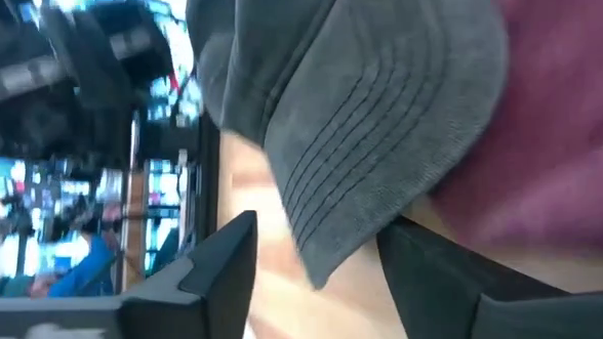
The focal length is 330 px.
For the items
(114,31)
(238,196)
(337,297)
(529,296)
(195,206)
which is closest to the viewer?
(529,296)

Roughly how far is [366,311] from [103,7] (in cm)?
26.6

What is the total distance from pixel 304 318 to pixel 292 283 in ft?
0.087

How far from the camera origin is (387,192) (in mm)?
109

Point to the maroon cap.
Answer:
[570,112]

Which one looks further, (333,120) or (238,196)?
(238,196)

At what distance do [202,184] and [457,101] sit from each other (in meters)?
0.342

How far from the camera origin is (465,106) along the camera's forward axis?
103mm

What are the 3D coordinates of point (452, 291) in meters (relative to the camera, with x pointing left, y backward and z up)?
(-0.031, -0.068, -0.025)

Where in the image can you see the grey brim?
[319,270]

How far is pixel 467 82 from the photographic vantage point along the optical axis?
0.337 ft

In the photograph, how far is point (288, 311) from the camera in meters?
0.250

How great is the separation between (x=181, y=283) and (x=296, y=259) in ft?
0.630

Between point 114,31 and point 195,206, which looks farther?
point 195,206

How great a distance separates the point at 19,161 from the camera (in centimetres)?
18.5

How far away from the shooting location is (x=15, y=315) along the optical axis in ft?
0.106

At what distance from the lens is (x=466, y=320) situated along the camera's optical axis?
6.4 centimetres

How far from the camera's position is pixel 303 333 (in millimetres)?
232

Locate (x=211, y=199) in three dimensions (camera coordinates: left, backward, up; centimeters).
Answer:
(10.9, -40.1, -3.6)
